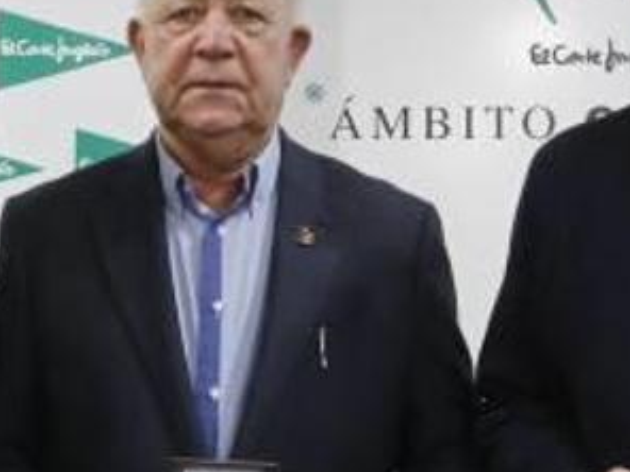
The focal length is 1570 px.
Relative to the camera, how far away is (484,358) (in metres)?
2.19

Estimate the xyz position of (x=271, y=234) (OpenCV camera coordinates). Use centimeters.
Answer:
(-6, 0, 231)

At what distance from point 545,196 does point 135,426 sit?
0.64 m

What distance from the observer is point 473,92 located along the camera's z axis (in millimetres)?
3824

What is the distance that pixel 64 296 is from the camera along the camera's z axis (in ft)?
7.36

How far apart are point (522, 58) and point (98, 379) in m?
1.91

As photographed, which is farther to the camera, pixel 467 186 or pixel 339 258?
pixel 467 186

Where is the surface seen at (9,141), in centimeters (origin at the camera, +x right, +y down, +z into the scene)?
(-72, -22, 369)

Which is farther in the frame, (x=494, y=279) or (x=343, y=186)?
(x=494, y=279)

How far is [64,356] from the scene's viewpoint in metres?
2.22

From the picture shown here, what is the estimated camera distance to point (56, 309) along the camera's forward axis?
2243 millimetres

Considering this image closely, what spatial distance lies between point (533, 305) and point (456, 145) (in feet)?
5.69

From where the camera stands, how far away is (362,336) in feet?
7.39

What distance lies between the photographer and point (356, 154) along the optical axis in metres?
3.81

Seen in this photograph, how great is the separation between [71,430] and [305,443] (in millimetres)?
332

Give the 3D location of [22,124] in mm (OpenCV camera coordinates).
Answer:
(-689, -263, 3687)

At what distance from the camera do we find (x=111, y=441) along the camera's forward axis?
218 centimetres

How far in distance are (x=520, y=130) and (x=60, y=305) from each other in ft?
5.99

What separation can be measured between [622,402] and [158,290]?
681mm

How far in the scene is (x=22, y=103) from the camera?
3677 millimetres

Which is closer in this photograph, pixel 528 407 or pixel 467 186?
pixel 528 407
